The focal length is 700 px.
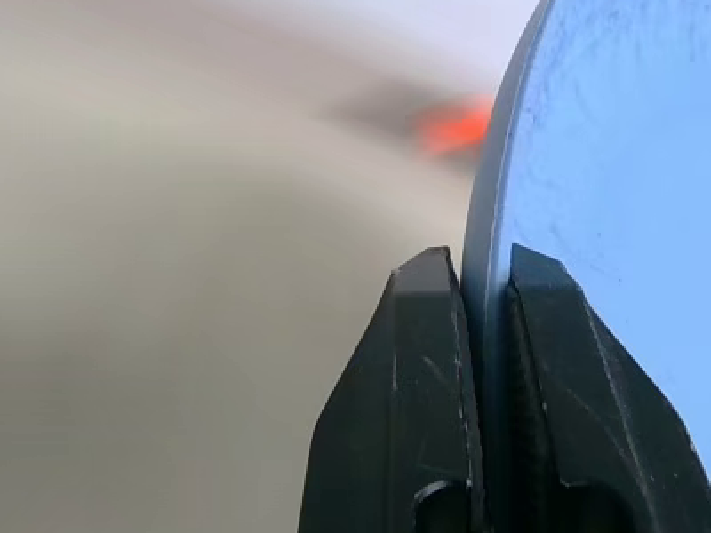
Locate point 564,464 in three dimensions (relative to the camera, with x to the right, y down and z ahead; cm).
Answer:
(1.9, 1.8, 6.3)

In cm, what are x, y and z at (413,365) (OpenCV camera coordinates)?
(0.6, 1.0, 7.1)

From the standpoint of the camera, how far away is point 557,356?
0.071 m

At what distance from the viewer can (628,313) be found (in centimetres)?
12.7

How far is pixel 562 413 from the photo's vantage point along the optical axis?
6.7 cm

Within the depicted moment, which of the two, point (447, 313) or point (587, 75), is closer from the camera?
point (447, 313)

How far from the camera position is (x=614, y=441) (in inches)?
2.52

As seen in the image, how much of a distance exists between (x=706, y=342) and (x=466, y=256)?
0.075 meters

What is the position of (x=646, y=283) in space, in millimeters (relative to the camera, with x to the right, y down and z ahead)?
(55, 3, 130)

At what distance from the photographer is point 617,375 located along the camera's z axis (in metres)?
0.069

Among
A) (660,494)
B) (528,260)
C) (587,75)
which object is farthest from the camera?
(587,75)

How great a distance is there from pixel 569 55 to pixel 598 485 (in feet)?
0.282

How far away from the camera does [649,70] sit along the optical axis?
13.6cm

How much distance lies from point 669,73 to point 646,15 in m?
0.013

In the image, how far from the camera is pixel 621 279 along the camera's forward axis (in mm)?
126

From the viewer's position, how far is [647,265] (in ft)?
0.428

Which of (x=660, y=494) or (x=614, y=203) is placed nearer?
(x=660, y=494)

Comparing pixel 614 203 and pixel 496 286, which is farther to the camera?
pixel 614 203

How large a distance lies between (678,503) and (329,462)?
3.1 cm

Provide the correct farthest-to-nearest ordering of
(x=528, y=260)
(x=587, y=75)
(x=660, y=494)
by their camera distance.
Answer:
(x=587, y=75) → (x=528, y=260) → (x=660, y=494)

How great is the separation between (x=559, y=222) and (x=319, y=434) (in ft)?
0.224

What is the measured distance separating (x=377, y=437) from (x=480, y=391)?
19mm

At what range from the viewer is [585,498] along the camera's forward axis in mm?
62
